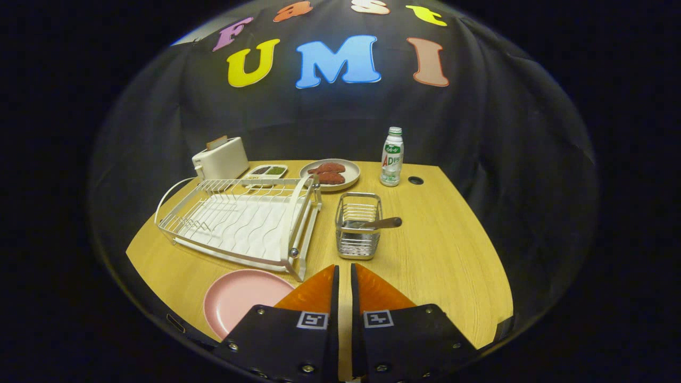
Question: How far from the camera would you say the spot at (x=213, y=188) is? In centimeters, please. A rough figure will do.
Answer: The camera is 46 cm from the spot at (x=213, y=188).

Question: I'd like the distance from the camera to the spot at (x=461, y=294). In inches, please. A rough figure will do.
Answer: 8 in from the camera.

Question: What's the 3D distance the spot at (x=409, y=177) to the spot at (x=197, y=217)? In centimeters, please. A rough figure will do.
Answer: Approximately 70 cm.

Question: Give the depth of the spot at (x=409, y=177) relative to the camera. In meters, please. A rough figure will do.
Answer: Maybe 0.56 m.

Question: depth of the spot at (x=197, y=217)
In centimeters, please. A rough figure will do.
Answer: Somewhere near 38 cm.

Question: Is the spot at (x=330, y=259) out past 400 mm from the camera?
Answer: No

